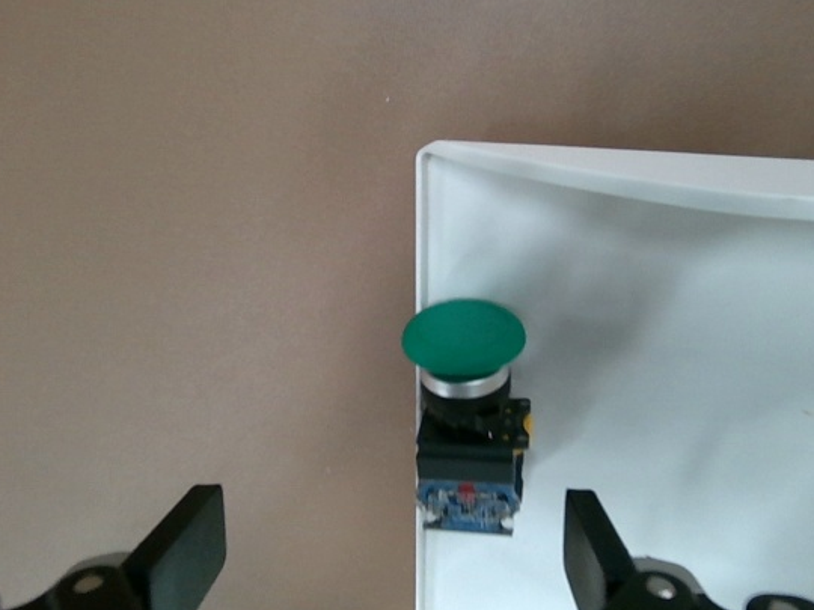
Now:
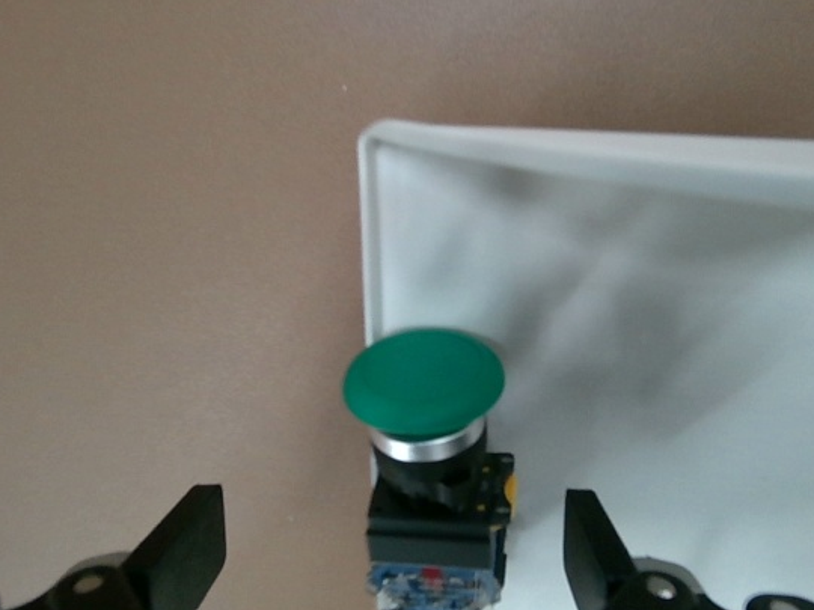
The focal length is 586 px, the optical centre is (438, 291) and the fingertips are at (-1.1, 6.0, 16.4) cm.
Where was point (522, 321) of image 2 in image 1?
[538, 293]
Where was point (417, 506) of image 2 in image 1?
[457, 433]
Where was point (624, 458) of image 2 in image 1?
[619, 402]
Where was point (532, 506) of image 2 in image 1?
[544, 445]
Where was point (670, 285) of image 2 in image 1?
[655, 266]
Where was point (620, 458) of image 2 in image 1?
[615, 402]
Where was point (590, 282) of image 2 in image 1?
[597, 264]
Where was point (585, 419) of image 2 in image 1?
[588, 369]
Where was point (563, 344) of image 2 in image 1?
[573, 309]
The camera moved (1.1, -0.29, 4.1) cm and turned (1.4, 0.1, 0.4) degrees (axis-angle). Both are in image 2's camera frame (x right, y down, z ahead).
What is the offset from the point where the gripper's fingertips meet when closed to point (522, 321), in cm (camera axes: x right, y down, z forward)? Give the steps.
In image 1: (538, 293)
Lens distortion: small
Corrected for the turn = (538, 293) rotated by (-1.4, -0.1, -0.4) degrees = (537, 307)
Shift in x = 537 - 522 = 15 px
Pixels from centre = 537 - 438 = 99 px
Depth = (focal length * move right - pixels from centre * move ahead) / shift = (586 * 1.1 - 99 * 4.1) / 15 = (644.6 - 405.9) / 15 = 238.7 / 15 = 15.9 cm
Right of the camera = (x - centre x) * depth / focal length = (522 - 438) * 15.9 / 586 = 2.3 cm
Down from the camera = (y - centre y) * depth / focal length = (321 - 291) * 15.9 / 586 = 0.8 cm
Offset = (right, down, depth) - fingertips = (2.3, 0.8, 15.9) - (-1.1, 6.0, 16.4) = (3.4, -5.2, -0.5) cm
If I closed now, would that point be between the fingertips? no
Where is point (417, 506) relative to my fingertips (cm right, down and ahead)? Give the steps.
In image 1: (457, 433)
Lens distortion: small
Corrected for the turn = (457, 433) rotated by (-1.4, -0.1, -0.4) degrees = (457, 448)
Shift in y = 448 - 506 = -58 px
Pixels from centre = 448 - 291 = 157 px
Depth = (focal length * move down - pixels from centre * move ahead) / shift = (586 * (-0.29) - 157 * 4.1) / (-58) = (-169.94 - 643.7) / (-58) = -813.64 / (-58) = 14.0 cm
Right of the camera = (x - centre x) * depth / focal length = (417 - 438) * 14.0 / 586 = -0.5 cm
Down from the camera = (y - centre y) * depth / focal length = (506 - 291) * 14.0 / 586 = 5.1 cm
Offset = (right, down, depth) - fingertips = (-0.5, 5.1, 14.0) - (-1.1, 6.0, 16.4) = (0.6, -0.9, -2.4) cm
If I closed now, would that point be between the fingertips? maybe
